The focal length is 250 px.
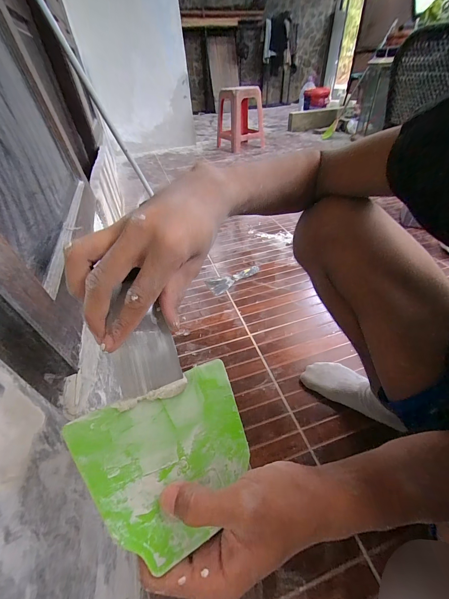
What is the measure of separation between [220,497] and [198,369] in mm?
91

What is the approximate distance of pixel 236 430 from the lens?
201mm

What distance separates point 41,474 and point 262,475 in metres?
0.223

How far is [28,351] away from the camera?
28.8 centimetres

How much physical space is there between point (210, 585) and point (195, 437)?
0.076 m

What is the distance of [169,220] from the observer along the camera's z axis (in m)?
0.176

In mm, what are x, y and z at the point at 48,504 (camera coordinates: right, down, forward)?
(-169, 197, 244)

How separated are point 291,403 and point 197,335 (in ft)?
1.048

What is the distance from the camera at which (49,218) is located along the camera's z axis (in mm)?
442

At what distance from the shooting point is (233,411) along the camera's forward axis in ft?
0.682

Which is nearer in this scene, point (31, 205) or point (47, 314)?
point (47, 314)

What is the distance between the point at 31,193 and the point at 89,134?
4.938 feet

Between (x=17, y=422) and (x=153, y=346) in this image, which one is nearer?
(x=153, y=346)

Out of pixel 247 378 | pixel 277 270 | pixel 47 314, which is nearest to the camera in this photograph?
pixel 47 314

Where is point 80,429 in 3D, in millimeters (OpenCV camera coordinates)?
(-100, 90, 176)

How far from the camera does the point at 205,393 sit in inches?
8.26

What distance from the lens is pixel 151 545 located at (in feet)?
0.502

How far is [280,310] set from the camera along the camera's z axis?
0.815 metres

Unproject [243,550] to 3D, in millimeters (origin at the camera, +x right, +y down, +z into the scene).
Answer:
(12, 150, 152)

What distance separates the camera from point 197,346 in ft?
2.374

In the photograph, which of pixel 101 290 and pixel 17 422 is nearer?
pixel 101 290

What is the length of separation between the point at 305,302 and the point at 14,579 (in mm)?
803

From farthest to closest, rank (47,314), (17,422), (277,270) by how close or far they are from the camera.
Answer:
1. (277,270)
2. (47,314)
3. (17,422)
